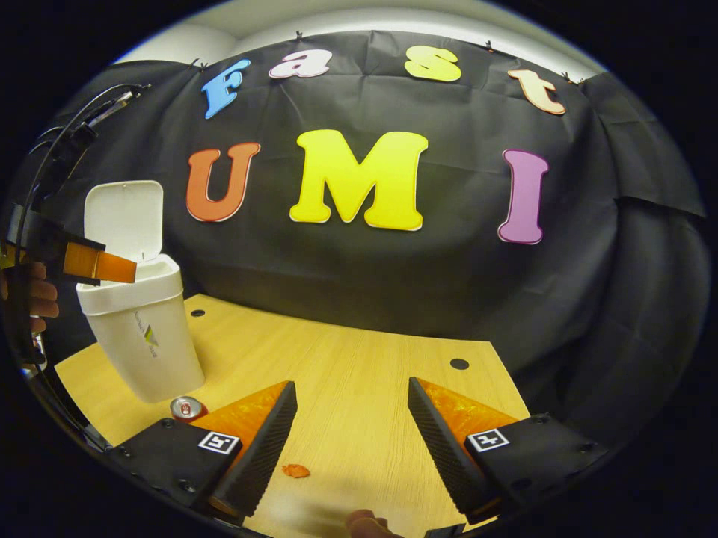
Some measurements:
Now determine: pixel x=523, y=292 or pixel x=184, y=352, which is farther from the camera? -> pixel x=523, y=292
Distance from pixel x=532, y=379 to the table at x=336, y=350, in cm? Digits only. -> 78.7
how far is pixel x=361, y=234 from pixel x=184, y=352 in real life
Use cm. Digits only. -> 54.6
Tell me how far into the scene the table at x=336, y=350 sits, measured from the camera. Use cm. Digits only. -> 60.7
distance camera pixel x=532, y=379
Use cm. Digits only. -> 67.0
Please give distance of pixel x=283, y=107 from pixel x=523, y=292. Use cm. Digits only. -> 103.4
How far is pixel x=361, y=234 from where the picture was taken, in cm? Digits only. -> 65.1
